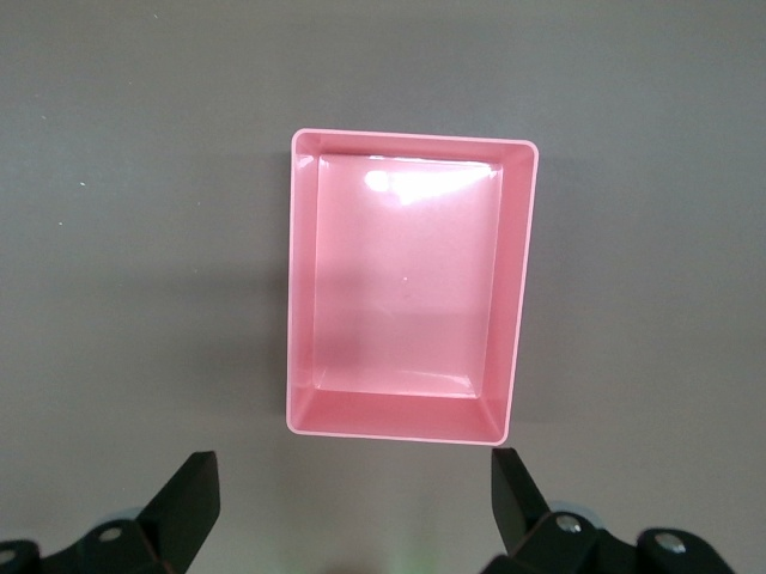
* **end effector aim correction toward the pink plastic bin @ column 411, row 224:** Right by 0.05 m, then up by 0.09 m.
* **jaw tips to the pink plastic bin @ column 411, row 224 forward along the tool axis:** 0.41 m.
